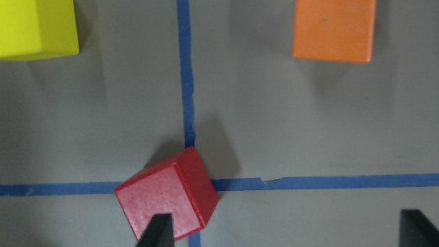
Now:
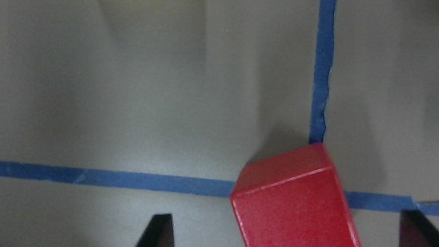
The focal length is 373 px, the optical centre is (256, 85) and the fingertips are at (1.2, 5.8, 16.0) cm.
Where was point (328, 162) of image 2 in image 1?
[185, 158]
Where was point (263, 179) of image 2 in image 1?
[139, 175]
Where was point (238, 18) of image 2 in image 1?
[125, 65]
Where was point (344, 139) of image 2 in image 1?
[208, 142]
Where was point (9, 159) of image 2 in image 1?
out of view
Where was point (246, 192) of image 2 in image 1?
[126, 185]
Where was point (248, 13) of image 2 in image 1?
[131, 60]
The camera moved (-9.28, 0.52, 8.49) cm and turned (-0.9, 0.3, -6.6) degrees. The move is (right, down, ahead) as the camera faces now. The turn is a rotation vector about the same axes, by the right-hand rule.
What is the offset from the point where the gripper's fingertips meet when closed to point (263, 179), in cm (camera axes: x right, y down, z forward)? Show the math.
In image 1: (139, 175)
Lens distortion: small
With the camera's turn undone = (139, 175) rotated by (0.9, -0.3, 6.6) degrees = (128, 155)
Disparity in x = 128 - 263 = -135 px
Pixels from centre = 128 - 256 = -128 px
Depth = (focal length · move right - pixels from centre · move ahead) / disparity = (373 · (-9.28) - (-128) · 8.49) / (-135) = (-3461.44 - (-1086.72)) / (-135) = -2374.72 / (-135) = 17.6 cm
Right of the camera = (x - centre x) · depth / focal length = (263 - 256) · 17.6 / 373 = 0.3 cm
Down from the camera = (y - centre y) · depth / focal length = (179 - 85) · 17.6 / 373 = 4.4 cm
From the fingertips = (right, down, depth) - fingertips = (0.3, 4.4, 17.6) - (1.2, 5.8, 16.0) = (-0.9, -1.4, 1.6) cm
Between the fingers? no
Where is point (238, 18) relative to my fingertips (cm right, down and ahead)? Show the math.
In image 1: (125, 65)
Lens distortion: small
With the camera's turn undone = (125, 65) rotated by (0.9, -0.3, 6.6) degrees = (126, 44)
Disparity in x = 126 - 238 = -112 px
Pixels from centre = 126 - 256 = -130 px
Depth = (focal length · move right - pixels from centre · move ahead) / disparity = (373 · (-9.28) - (-130) · 8.49) / (-112) = (-3461.44 - (-1103.7)) / (-112) = -2357.74 / (-112) = 21.1 cm
Right of the camera = (x - centre x) · depth / focal length = (238 - 256) · 21.1 / 373 = -1.0 cm
Down from the camera = (y - centre y) · depth / focal length = (18 - 85) · 21.1 / 373 = -3.8 cm
From the fingertips = (right, down, depth) - fingertips = (-1.0, -3.8, 21.1) - (1.2, 5.8, 16.0) = (-2.2, -9.6, 5.1) cm
Between the fingers? no
